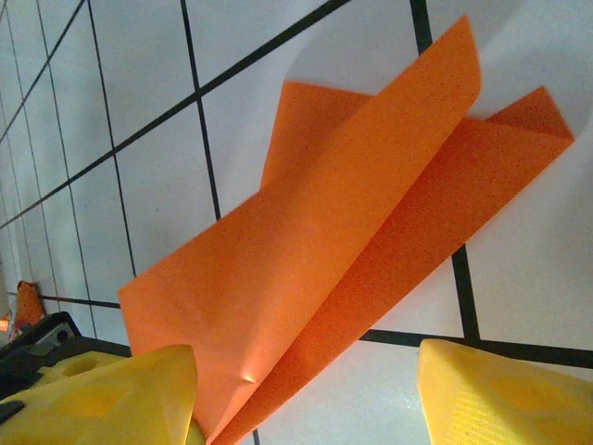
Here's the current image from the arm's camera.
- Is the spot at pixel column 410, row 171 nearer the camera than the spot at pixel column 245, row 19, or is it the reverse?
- the spot at pixel column 410, row 171
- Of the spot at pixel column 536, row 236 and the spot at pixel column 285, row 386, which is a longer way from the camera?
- the spot at pixel column 285, row 386
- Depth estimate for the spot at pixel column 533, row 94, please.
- about 8 cm
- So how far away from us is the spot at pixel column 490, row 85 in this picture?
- about 8 cm
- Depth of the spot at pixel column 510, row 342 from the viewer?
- about 9 cm
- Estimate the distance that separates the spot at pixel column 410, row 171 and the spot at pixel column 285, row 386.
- about 9 cm
